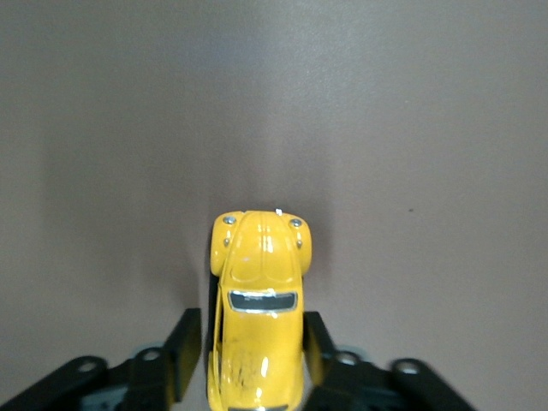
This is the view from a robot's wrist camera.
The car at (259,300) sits thirteen centimetres from the camera.
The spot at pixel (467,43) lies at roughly eighteen centimetres from the camera.
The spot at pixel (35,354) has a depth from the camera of sixteen centimetres.
